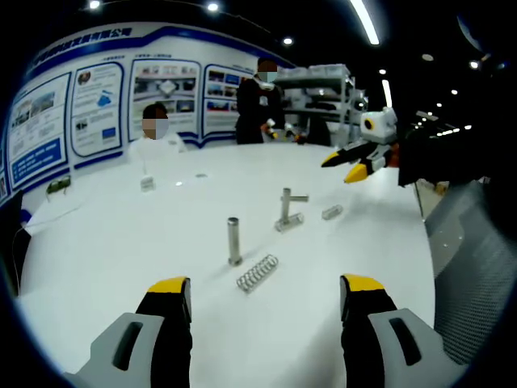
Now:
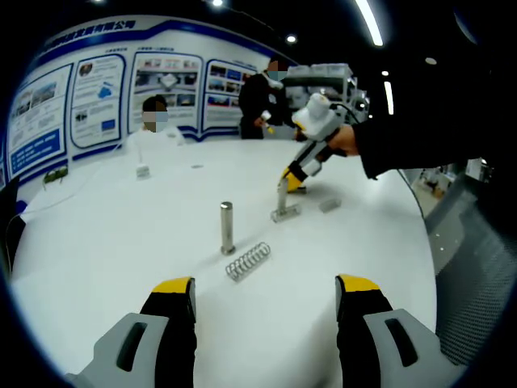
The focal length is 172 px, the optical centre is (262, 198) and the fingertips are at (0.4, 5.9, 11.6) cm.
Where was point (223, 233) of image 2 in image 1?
[230, 246]
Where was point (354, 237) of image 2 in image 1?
[356, 244]
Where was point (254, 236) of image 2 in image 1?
[259, 247]
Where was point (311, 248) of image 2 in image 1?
[315, 257]
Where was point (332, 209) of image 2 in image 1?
[334, 217]
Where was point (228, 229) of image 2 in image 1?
[235, 244]
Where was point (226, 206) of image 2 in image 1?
[233, 222]
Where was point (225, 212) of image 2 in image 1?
[233, 228]
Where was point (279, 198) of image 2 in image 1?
[282, 207]
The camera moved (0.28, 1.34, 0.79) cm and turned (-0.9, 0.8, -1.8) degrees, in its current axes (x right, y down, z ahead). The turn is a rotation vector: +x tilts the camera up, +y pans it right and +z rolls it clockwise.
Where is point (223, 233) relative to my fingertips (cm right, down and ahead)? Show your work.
Match in image 1: (230, 246)
Lens distortion: too large to triangulate
Estimated depth ≈ 16.8 cm
Right of the camera ≈ -4.0 cm
Down from the camera ≈ 3.5 cm
From the fingertips = (right, down, depth) − fingertips = (-4.0, 3.5, 16.8) − (0.4, 5.9, 11.6) = (-4.4, -2.4, 5.2) cm
Between the fingers? no
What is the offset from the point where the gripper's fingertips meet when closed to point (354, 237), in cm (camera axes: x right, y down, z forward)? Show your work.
Match in image 1: (356, 244)
Lens distortion: too large to triangulate
Estimated depth ≈ 21.9 cm
Right of the camera ≈ 13.3 cm
Down from the camera ≈ 5.6 cm
From the fingertips = (right, down, depth) − fingertips = (13.3, 5.6, 21.9) − (0.4, 5.9, 11.6) = (12.9, -0.3, 10.3) cm
Between the fingers? no
